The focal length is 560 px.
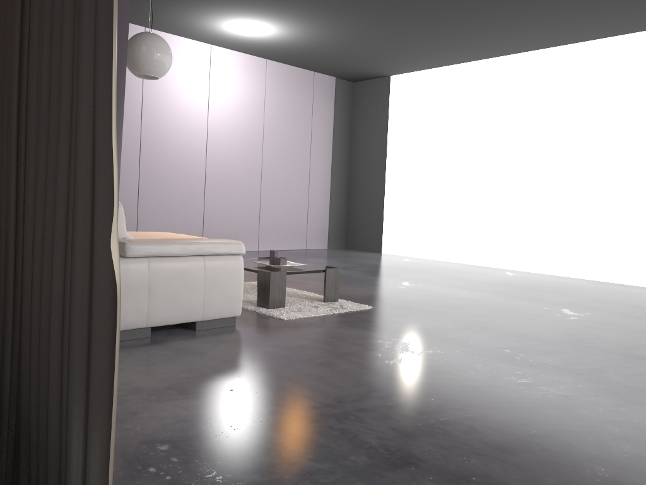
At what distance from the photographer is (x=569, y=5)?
5909mm

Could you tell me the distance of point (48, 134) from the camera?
1185 millimetres

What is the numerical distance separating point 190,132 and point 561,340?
19.2 ft

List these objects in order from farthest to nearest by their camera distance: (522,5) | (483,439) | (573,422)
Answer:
(522,5), (573,422), (483,439)

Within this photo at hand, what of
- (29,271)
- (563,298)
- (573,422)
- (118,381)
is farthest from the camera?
(563,298)

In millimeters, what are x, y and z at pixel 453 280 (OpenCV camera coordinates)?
(1479, 736, 6314)

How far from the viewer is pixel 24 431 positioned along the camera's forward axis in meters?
1.32

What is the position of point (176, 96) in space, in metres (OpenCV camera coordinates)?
(-2.02, -1.63, 7.71)

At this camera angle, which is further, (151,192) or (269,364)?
(151,192)

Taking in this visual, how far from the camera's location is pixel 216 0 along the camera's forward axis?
6240 mm

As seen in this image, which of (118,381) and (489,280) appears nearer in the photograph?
(118,381)

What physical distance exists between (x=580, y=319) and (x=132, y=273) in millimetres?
3280

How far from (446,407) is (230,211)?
21.3ft

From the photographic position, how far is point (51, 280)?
44.8 inches

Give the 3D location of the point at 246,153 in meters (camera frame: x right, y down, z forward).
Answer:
(-1.16, -0.93, 8.56)

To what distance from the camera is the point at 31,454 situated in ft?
4.02

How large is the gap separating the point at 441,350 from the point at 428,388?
706 mm

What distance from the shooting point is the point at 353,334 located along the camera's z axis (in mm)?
3424

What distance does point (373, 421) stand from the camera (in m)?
2.05

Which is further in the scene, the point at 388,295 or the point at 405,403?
the point at 388,295

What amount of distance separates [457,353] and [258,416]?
4.66 ft

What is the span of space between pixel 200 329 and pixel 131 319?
46 cm

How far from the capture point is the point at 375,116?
31.8ft
